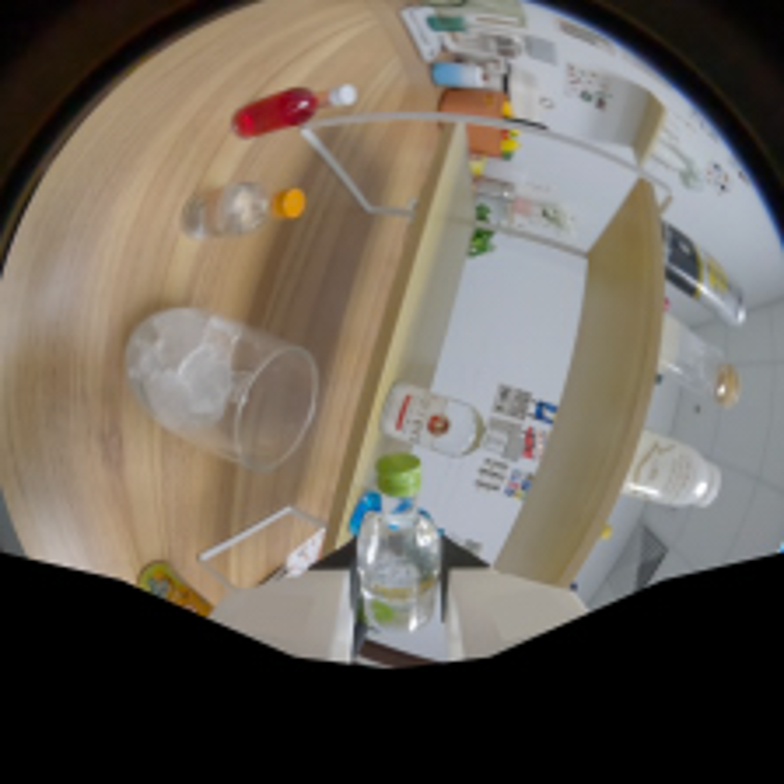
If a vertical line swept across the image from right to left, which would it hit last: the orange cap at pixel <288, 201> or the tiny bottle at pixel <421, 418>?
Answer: the orange cap
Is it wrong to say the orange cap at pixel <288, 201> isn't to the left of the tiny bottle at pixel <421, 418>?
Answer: yes
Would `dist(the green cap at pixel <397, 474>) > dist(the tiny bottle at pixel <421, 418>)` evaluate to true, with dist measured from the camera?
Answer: no
